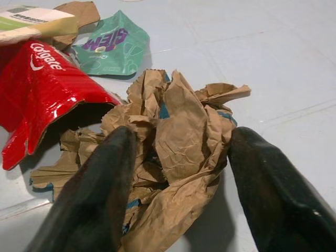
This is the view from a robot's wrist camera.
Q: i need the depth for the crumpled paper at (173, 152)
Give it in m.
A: 0.096
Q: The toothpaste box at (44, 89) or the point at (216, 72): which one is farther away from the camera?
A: point at (216, 72)
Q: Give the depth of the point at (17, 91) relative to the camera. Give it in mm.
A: 130
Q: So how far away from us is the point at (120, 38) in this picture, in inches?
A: 7.3
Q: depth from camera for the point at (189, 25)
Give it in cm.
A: 23.3
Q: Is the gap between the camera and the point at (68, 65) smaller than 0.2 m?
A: yes
